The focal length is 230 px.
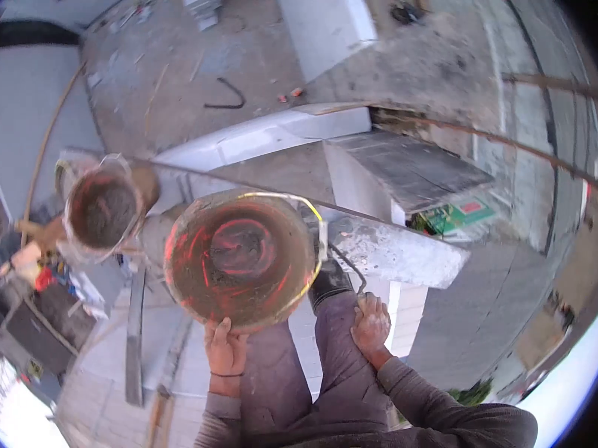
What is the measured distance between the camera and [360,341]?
48.2 centimetres

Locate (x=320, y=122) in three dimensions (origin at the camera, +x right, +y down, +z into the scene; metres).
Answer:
(0.087, -0.384, 0.810)

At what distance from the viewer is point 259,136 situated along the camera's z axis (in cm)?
81.7

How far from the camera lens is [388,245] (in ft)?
3.463

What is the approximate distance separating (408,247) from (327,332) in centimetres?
71.4

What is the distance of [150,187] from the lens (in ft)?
2.292

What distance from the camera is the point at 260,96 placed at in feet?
7.330

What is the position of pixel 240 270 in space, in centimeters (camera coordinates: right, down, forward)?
(-15.9, 12.7, 60.5)

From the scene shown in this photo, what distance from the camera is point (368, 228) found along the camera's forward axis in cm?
99.4

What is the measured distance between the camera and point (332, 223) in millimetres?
950

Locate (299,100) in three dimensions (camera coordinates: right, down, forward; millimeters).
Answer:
(29, -1391, 2340)

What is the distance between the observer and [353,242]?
3.401ft

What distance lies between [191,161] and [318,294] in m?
0.689

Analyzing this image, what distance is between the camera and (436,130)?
2.004 feet
